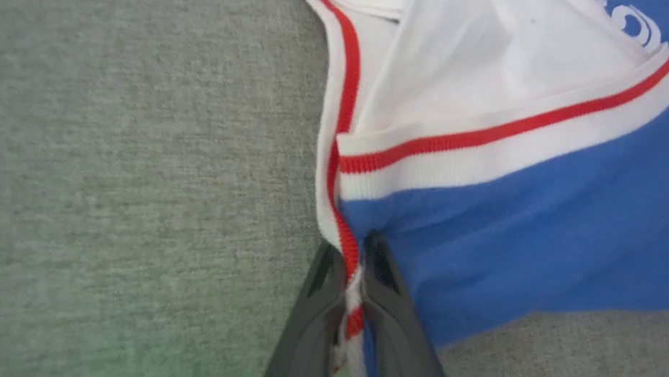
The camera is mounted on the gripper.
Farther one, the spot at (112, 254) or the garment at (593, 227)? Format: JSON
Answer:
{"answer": "garment at (593, 227)"}
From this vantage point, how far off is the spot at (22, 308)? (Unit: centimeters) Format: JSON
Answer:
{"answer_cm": 9}
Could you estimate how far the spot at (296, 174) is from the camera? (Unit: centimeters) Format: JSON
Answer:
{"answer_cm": 11}
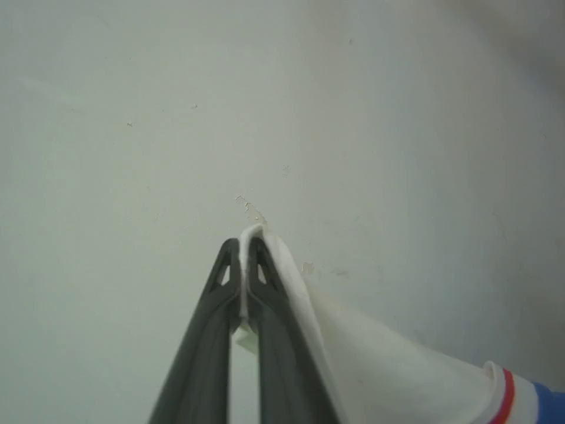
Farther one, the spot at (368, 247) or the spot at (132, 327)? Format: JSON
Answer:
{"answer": "spot at (368, 247)"}
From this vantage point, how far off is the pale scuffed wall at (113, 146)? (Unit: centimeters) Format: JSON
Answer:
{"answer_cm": 33}
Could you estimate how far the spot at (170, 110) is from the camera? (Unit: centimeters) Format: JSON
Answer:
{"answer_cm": 36}
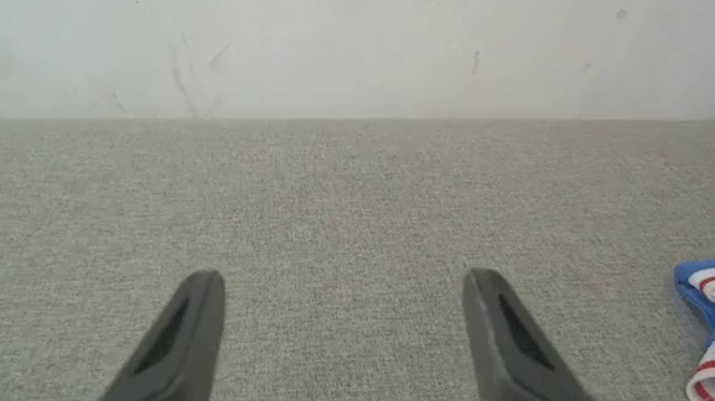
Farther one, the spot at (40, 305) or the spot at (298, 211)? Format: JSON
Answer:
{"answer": "spot at (298, 211)"}
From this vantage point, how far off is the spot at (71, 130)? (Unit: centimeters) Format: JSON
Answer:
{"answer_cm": 40}
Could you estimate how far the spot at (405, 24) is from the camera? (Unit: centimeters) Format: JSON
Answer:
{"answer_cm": 54}
